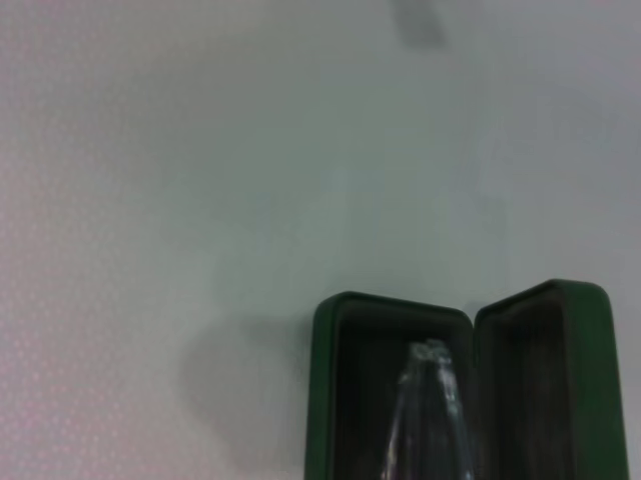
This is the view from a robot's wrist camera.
Determine whether the spot at pixel (314, 191) or the spot at pixel (88, 227) is closer to the camera.
=> The spot at pixel (88, 227).
How far from the camera would you say the spot at pixel (135, 424) is?
=> 192 millimeters.
How far off is the spot at pixel (443, 343) from whoever took this picture?
=> 238 millimeters.
Estimate the distance from the camera to the spot at pixel (415, 413).
=> 225 millimeters.
The spot at pixel (368, 414) is how far from the camera?
=> 216 millimeters.
Based on this photo, what's the distance between the spot at pixel (443, 343) and the spot at pixel (368, 414)?
=> 43 millimeters.
